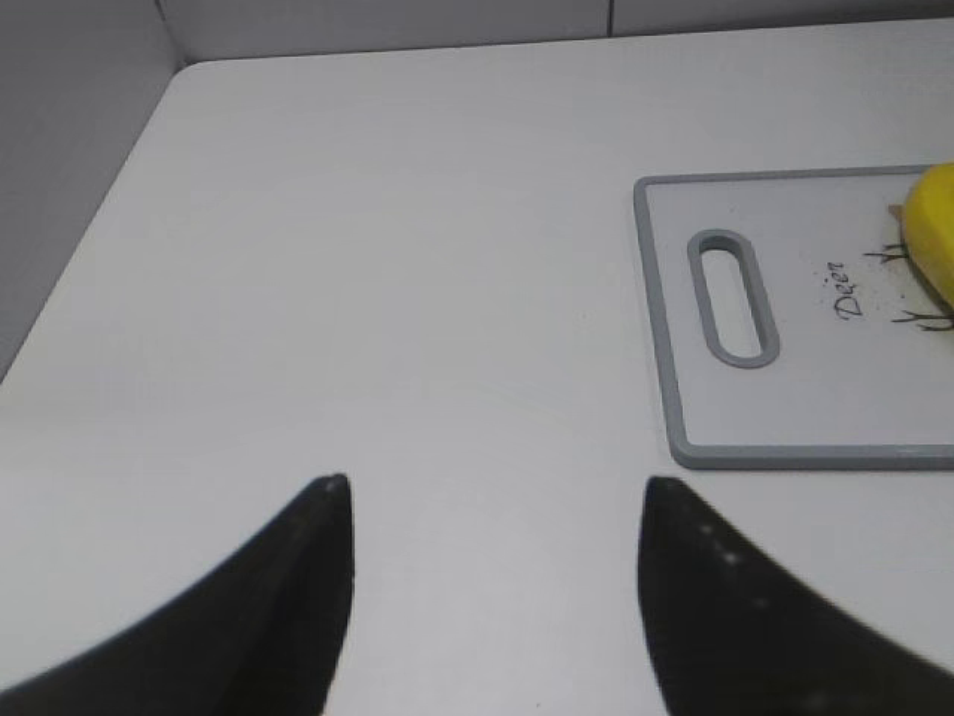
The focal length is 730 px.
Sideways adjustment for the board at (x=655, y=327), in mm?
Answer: right by 97
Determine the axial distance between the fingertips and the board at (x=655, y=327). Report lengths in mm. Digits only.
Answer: 300
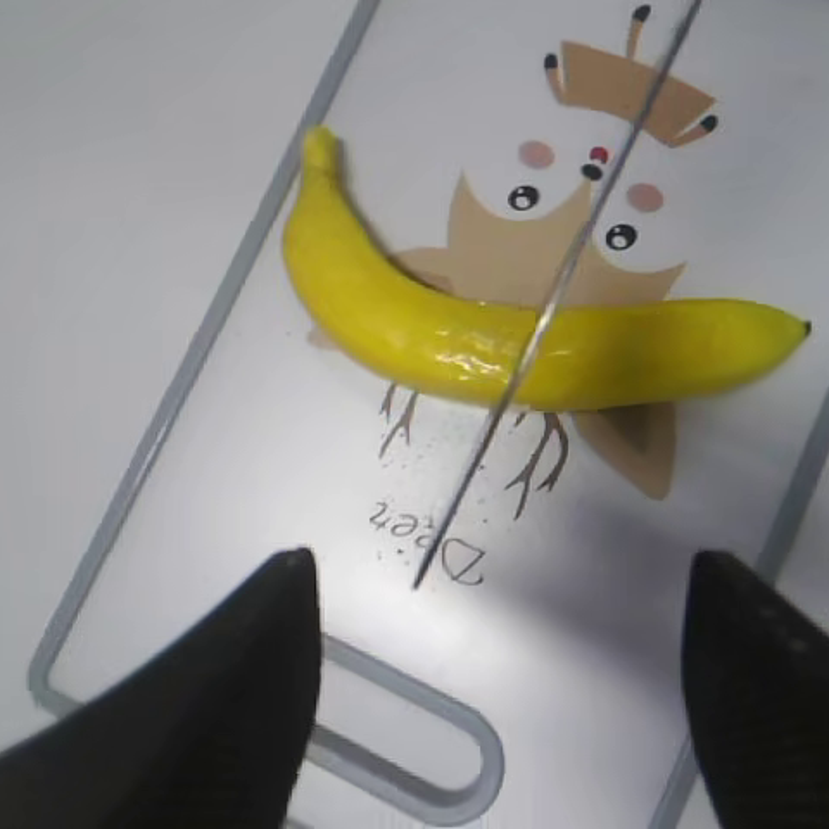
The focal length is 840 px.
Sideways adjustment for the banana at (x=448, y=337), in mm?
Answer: left by 15
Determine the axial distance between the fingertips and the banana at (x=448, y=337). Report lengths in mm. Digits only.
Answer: 159
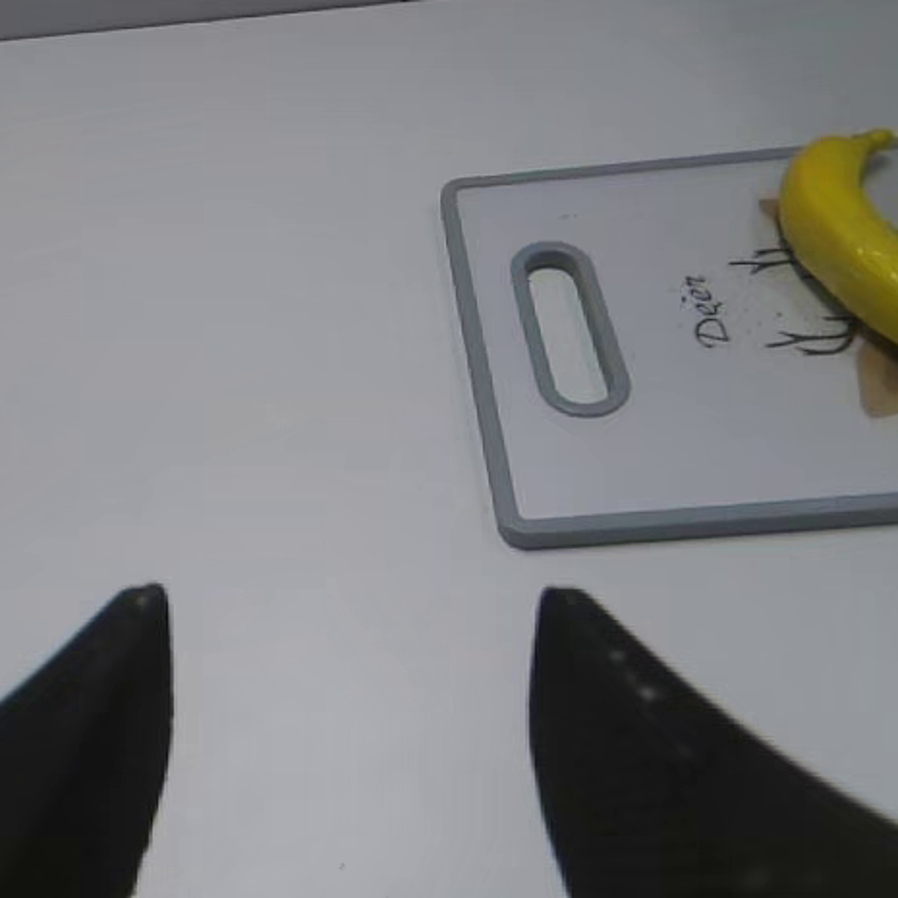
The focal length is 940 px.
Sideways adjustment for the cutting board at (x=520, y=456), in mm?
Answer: right by 75
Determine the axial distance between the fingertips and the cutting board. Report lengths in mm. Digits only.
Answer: 264
